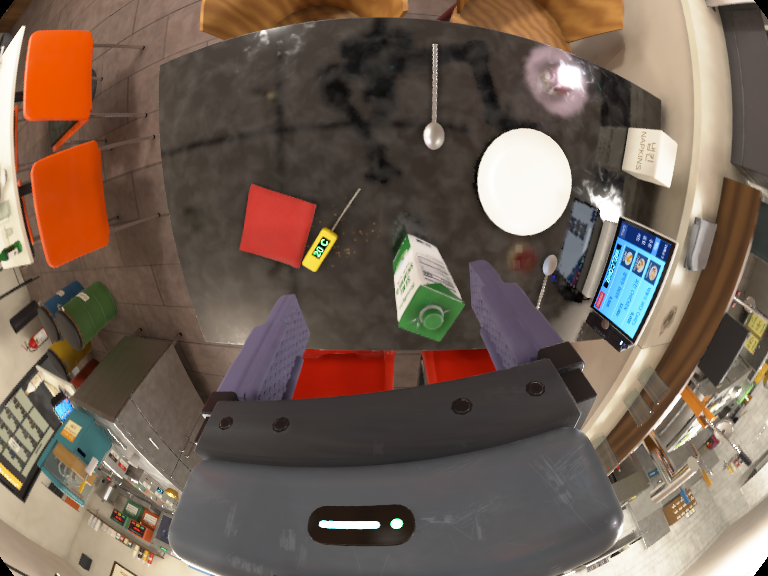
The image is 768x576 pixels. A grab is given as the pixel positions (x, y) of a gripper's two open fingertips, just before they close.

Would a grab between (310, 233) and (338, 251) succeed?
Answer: Yes

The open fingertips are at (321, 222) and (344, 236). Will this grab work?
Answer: Yes

